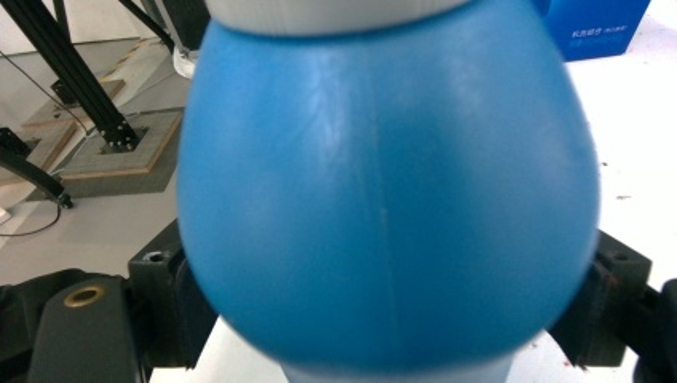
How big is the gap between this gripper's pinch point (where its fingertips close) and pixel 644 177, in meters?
0.228

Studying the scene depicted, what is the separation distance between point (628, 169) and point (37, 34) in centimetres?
159.8

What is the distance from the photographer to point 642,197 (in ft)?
0.718

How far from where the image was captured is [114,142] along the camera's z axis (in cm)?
148.9

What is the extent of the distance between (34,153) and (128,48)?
3.918ft

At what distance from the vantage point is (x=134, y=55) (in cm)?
231.1

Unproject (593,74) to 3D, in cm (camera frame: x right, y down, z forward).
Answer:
(23.9, -10.9, 32.2)

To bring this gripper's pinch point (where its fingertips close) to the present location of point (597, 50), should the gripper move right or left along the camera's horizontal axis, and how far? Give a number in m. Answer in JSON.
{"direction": "right", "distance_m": 0.242}

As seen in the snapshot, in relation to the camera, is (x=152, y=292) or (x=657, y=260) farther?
(x=657, y=260)

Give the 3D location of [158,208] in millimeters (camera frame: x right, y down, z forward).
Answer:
(-646, 62, 1248)

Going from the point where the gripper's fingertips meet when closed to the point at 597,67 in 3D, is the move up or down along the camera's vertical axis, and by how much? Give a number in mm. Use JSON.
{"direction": "up", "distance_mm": 124}

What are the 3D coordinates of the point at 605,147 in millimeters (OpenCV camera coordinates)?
(198, -32, 254)

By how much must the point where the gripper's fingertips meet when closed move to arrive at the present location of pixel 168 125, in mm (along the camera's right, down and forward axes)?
(-786, -309, 1474)

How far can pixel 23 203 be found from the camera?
1380mm

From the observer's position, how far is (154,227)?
3.889 feet

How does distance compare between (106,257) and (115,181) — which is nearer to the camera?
(106,257)

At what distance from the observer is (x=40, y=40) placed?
116.9 centimetres

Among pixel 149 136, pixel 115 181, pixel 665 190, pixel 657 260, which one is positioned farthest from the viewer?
pixel 149 136

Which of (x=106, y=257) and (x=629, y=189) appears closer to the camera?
(x=629, y=189)

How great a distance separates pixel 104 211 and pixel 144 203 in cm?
15.5

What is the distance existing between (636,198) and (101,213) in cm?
150.1

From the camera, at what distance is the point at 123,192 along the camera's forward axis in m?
1.330

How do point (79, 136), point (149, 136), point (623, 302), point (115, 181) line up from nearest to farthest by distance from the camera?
point (623, 302) → point (115, 181) → point (149, 136) → point (79, 136)

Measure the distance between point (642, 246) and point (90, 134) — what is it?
6.531ft

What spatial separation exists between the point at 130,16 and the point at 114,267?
86.07 inches

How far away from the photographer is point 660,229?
0.202m

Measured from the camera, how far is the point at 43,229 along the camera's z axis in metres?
1.261
